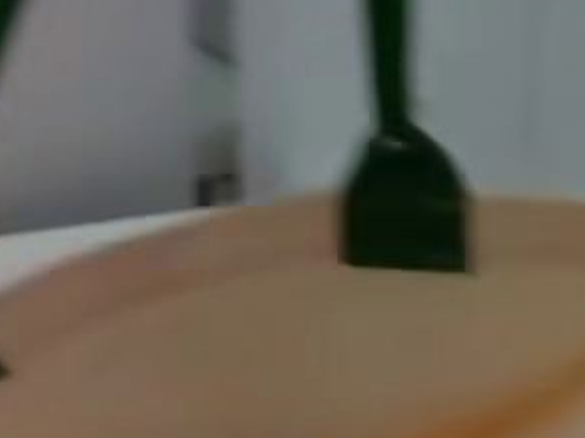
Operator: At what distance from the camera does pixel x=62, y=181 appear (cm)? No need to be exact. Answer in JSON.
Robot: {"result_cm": 101}
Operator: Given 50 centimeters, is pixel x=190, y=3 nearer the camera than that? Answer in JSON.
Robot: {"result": false}
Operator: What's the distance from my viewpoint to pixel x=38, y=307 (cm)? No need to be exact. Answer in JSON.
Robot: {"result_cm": 40}
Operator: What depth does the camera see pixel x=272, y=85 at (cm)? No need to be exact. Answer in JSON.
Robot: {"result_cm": 98}
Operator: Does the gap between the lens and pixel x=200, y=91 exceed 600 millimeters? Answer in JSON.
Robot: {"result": true}
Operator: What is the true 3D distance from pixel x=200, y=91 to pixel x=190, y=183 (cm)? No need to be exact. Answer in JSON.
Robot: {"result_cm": 8}
